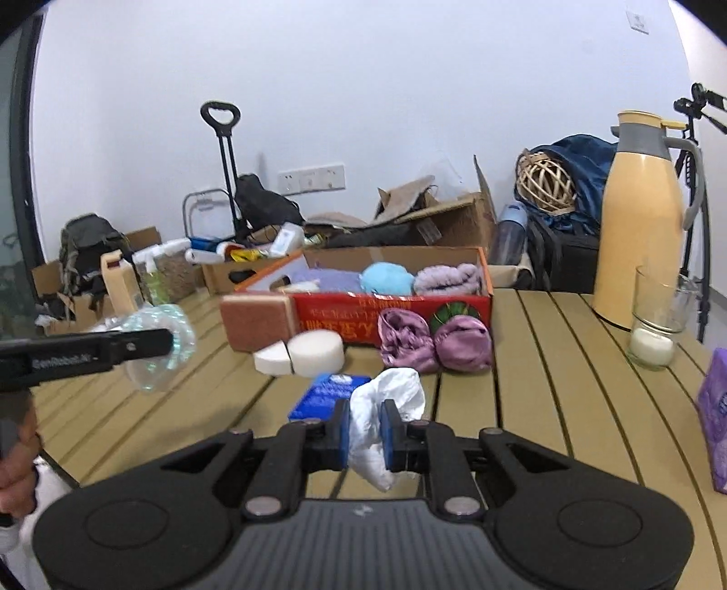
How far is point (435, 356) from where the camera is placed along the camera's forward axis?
0.33 meters

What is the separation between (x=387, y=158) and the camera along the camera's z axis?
1007 mm

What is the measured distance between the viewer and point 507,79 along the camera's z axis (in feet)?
2.55

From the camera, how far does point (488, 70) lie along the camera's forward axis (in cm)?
78.1

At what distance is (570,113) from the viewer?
30.04 inches

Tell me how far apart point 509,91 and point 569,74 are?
238 millimetres

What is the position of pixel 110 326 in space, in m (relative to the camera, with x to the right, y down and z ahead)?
(-0.526, -0.003, 0.555)

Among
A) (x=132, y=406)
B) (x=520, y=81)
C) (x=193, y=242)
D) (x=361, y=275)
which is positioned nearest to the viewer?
(x=132, y=406)

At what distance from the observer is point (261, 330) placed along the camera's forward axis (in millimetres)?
393

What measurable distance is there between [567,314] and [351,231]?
1.480ft

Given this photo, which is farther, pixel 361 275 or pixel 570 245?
pixel 570 245

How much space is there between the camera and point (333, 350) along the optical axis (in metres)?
0.35

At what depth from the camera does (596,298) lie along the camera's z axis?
421 mm

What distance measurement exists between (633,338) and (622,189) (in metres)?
0.20

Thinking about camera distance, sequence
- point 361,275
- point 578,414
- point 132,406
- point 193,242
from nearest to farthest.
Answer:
1. point 578,414
2. point 132,406
3. point 361,275
4. point 193,242

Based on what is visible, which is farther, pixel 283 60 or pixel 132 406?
pixel 283 60

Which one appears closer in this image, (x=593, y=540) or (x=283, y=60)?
(x=593, y=540)

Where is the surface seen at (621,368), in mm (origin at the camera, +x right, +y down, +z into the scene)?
(287, 44, 296)

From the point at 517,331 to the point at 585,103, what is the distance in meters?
0.95

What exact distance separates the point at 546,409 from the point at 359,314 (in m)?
0.22

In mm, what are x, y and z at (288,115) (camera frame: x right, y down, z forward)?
(-274, -763, 1011)

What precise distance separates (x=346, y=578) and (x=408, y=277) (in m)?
0.50

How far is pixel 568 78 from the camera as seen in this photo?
706mm
